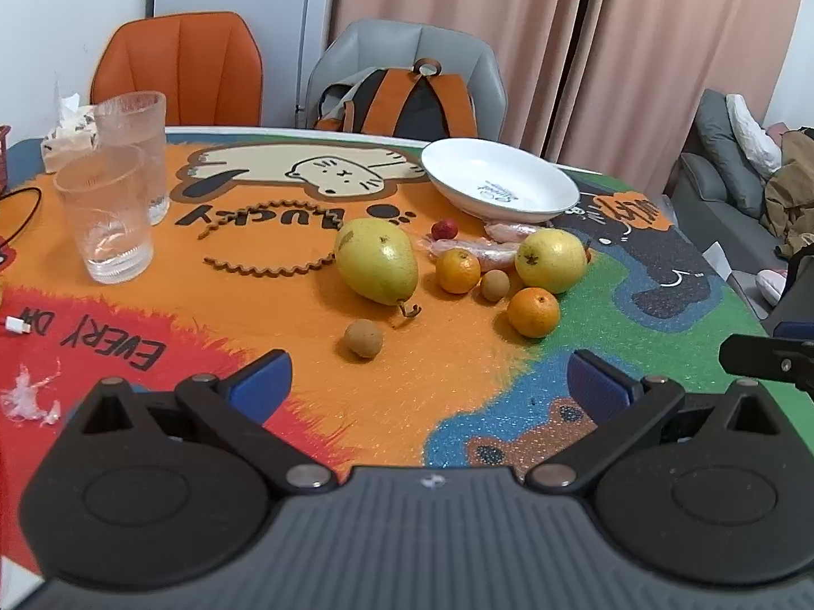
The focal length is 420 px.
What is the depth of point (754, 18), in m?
1.509
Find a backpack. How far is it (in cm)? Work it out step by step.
Position in the image: (393, 102)
Endpoints: (332, 109), (469, 95)
Apparent size = √((469 - 332)² + (109 - 95)²) = 138 px
True size ≈ 30.4 cm
Distance = focal length × true size / apparent size = 420 × 30.4 / 138 = 92.5 cm
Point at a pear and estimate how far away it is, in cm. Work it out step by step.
Position in the image: (374, 255)
Endpoints: (335, 241), (418, 277)
Apparent size = √((418 - 335)² + (277 - 241)²) = 90 px
True size ≈ 7.2 cm
Distance = focal length × true size / apparent size = 420 × 7.2 / 90 = 33.6 cm
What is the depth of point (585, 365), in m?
0.121
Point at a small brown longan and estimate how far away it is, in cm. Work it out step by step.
Position in the image: (362, 336)
Endpoints: (347, 326), (380, 349)
Apparent size = √((380 - 347)² + (349 - 326)²) = 40 px
True size ≈ 2.8 cm
Distance = focal length × true size / apparent size = 420 × 2.8 / 40 = 29.4 cm
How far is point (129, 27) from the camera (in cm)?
77.5
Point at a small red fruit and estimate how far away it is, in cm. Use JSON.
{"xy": [443, 230], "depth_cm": 42.1}
